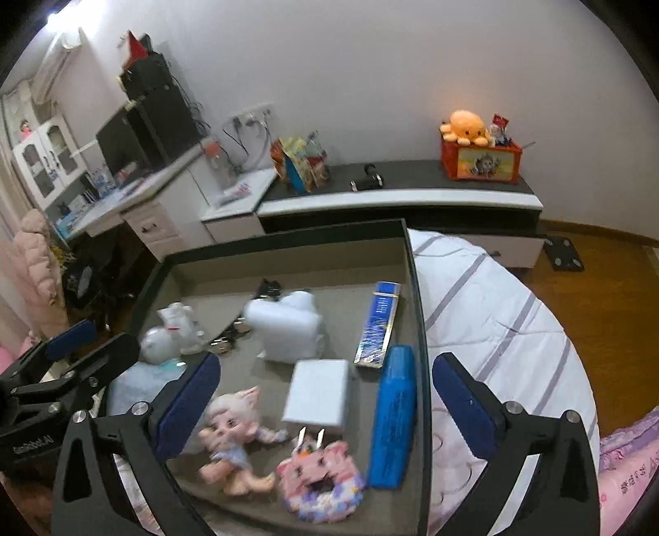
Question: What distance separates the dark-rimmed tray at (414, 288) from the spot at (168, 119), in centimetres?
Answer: 127.7 cm

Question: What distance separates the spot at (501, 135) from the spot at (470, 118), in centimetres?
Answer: 24.3 cm

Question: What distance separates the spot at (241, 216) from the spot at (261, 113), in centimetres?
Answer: 52.6 cm

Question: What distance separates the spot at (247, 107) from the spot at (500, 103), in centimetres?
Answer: 118.1 cm

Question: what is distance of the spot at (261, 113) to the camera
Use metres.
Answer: Somewhere near 0.992 m.

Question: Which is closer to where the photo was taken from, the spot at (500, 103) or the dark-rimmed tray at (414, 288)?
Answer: That's the dark-rimmed tray at (414, 288).

